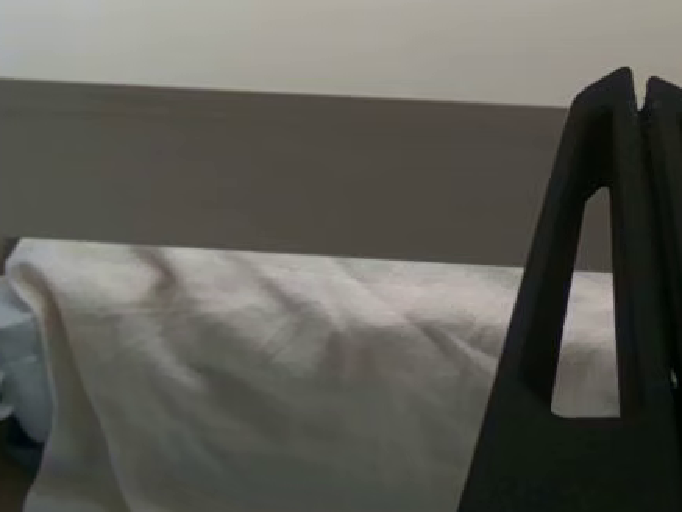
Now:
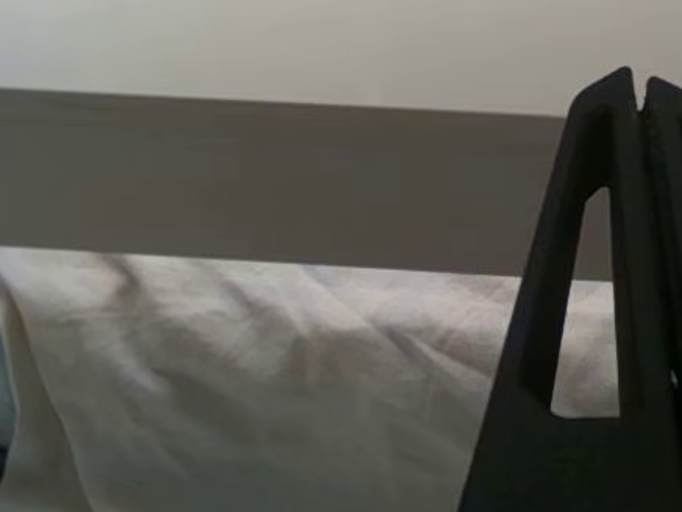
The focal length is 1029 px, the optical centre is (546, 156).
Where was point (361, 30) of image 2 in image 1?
[420, 26]
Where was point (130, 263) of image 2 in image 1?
[167, 257]
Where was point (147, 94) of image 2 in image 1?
[213, 88]
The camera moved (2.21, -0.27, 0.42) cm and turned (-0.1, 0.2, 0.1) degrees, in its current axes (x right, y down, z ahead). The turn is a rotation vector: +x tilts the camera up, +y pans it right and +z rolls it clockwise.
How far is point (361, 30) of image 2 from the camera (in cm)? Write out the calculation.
Match in image 1: (420, 26)
Lens distortion: small
Without the rotation = (420, 26) rotated by (0.1, -0.2, -0.1) degrees = (416, 24)
Disparity in x = 416 - 361 = 55 px
Pixels from centre = 416 - 546 = -130 px
Depth = (focal length · move right - pixels from centre · move ahead) / disparity = (1029 · 2.21 - (-130) · 0.42) / 55 = (2274.09 - (-54.6)) / 55 = 2328.69 / 55 = 42.3 cm
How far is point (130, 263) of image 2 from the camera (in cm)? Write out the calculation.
Match in image 1: (167, 257)
Lens distortion: small
Without the rotation = (167, 257) rotated by (0.1, -0.2, -0.1) degrees = (163, 256)
Disparity in x = 163 - 130 = 33 px
Pixels from centre = 163 - 546 = -383 px
Depth = (focal length · move right - pixels from centre · move ahead) / disparity = (1029 · 2.21 - (-383) · 0.42) / 33 = (2274.09 - (-160.86)) / 33 = 2434.95 / 33 = 73.8 cm
